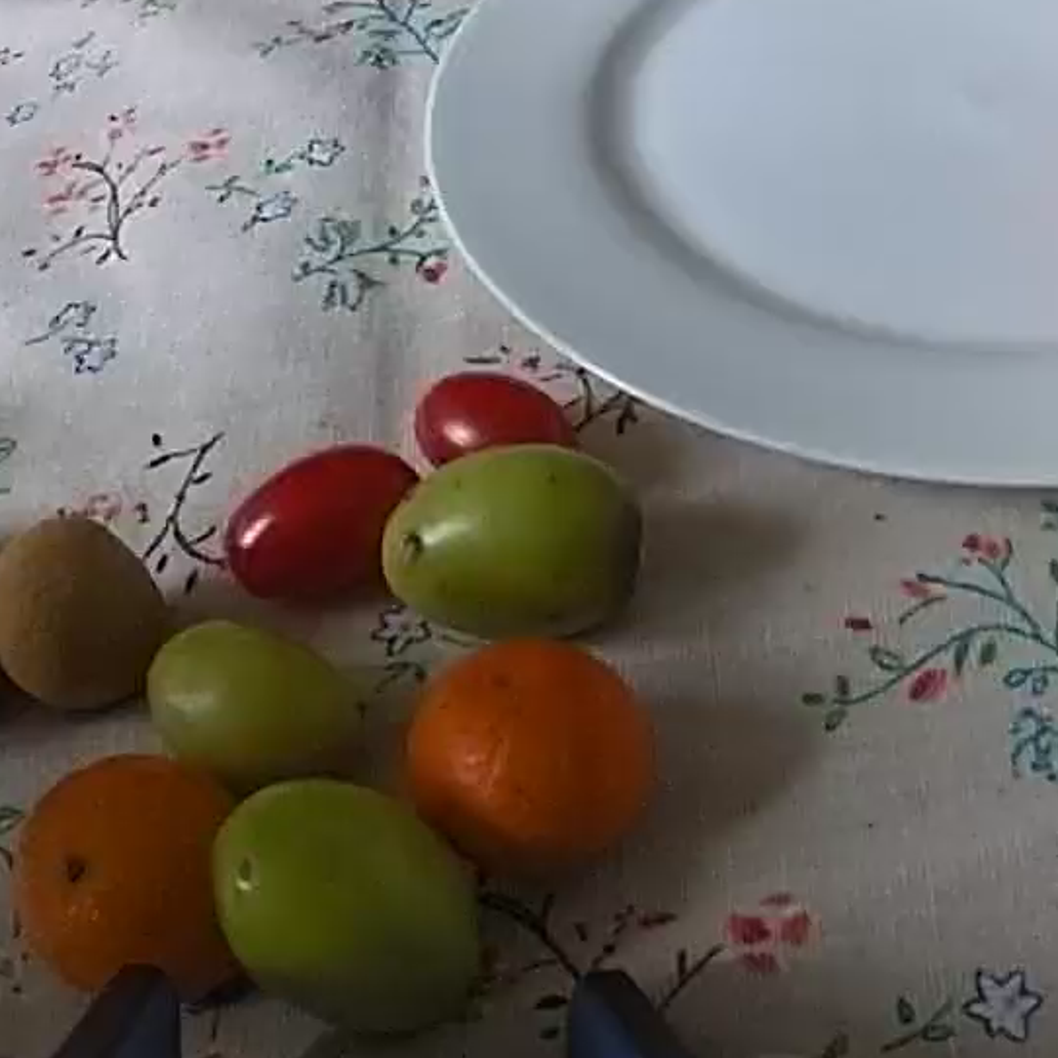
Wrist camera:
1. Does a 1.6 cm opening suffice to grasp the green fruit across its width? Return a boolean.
false
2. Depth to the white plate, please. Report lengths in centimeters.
24.5 cm, roughly.
